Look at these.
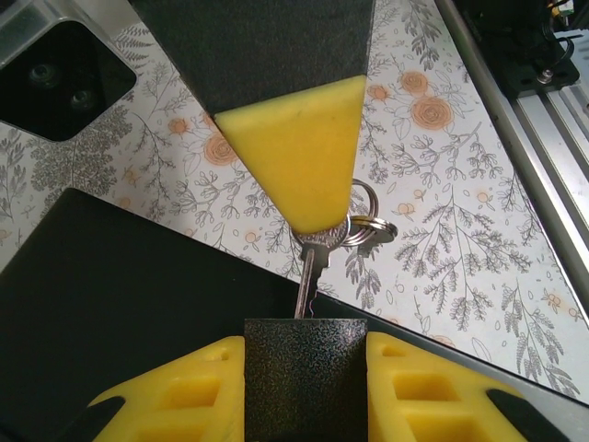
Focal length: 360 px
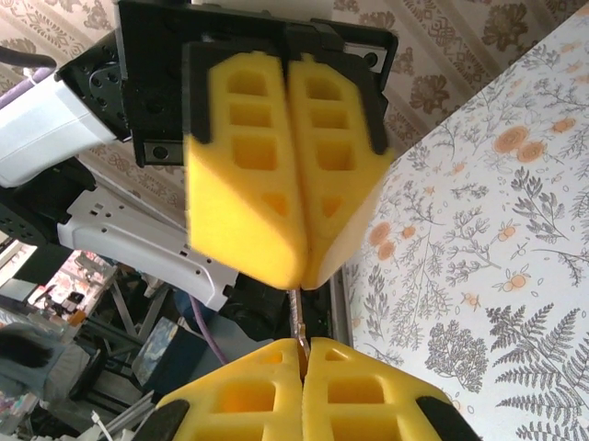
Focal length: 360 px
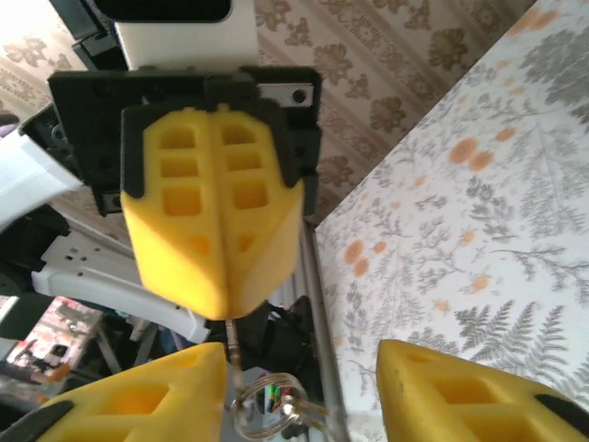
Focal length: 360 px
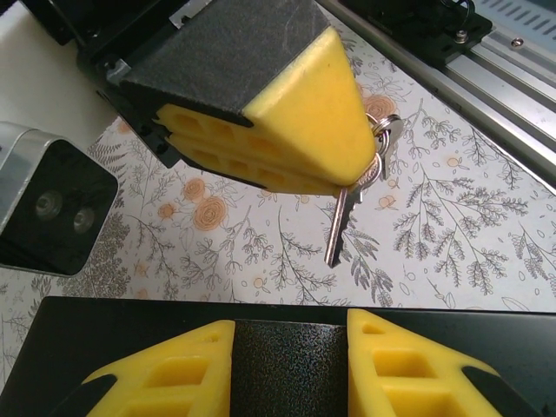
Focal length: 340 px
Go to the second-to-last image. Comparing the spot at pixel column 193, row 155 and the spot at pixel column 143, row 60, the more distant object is the spot at pixel column 143, row 60.
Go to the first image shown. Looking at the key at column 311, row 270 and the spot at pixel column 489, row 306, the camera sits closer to the key at column 311, row 270.
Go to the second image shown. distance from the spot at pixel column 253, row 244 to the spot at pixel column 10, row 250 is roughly 406 cm
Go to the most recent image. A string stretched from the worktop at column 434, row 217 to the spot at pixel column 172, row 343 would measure 26 cm.
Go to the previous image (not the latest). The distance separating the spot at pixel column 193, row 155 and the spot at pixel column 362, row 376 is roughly 36 cm.
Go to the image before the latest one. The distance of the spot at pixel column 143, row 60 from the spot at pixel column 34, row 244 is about 34 cm.
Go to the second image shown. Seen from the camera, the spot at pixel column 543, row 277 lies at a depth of 30 cm.
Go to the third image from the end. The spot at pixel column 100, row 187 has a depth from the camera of 41 cm.
